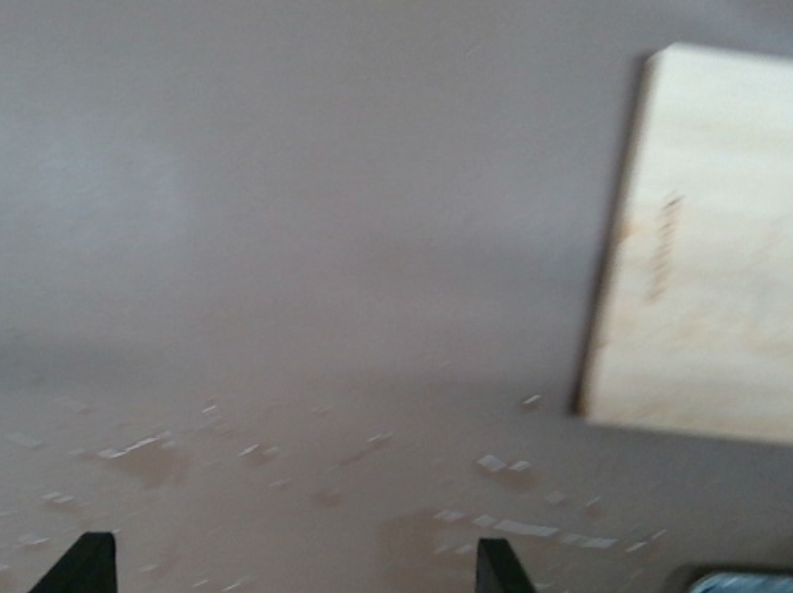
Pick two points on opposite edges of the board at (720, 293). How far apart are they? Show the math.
Actual size ≈ 24.3 cm
Edges: (704, 436), (747, 54)
Apparent size = √((747 − 704)² + (436 − 54)²) = 384 px
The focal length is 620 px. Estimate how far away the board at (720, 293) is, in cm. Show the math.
Depth = focal length × actual size / apparent size = 620 × 24.3 / 384 = 39.2 cm
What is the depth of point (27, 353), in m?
0.404
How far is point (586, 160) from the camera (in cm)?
39.2
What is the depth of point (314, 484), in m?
0.429
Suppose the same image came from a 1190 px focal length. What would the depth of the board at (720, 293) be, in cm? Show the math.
Depth = focal length × actual size / apparent size = 1190 × 24.3 / 384 = 75.3 cm
